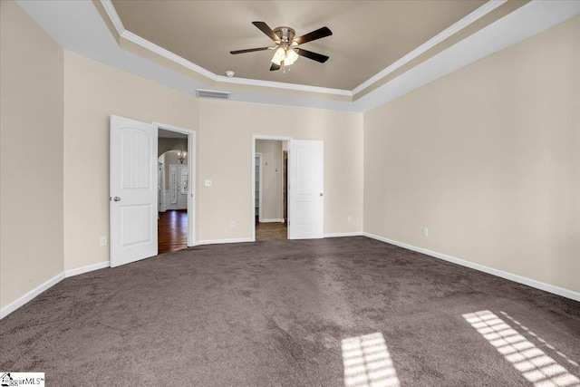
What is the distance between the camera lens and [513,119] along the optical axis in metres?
3.25

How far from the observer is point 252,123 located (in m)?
5.54

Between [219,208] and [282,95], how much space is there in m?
2.46

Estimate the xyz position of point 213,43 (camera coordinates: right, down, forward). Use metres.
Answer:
(-1.03, -2.01, 3.70)

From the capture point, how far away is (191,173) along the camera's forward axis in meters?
5.06

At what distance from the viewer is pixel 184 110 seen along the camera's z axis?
193 inches

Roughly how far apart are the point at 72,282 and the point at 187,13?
332 cm

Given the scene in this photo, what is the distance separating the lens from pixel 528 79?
310 cm

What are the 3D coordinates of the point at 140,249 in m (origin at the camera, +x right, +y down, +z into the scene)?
(-2.27, 0.85, 4.17)

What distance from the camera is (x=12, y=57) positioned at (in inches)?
97.9

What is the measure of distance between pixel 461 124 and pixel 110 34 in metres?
4.55

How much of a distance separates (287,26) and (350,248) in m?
3.57

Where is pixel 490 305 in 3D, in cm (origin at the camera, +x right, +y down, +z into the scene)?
(186, 104, 256)

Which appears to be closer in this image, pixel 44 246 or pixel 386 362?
pixel 386 362

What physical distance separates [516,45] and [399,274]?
303cm

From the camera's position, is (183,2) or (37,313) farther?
(183,2)

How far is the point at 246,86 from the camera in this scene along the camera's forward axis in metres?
4.98

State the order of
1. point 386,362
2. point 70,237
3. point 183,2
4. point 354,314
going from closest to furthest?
point 386,362
point 354,314
point 183,2
point 70,237

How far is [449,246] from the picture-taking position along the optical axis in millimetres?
4094

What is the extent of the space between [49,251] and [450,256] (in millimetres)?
5123

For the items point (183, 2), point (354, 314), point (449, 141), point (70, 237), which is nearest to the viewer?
point (354, 314)

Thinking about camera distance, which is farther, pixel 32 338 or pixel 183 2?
pixel 183 2

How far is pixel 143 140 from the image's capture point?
418 cm
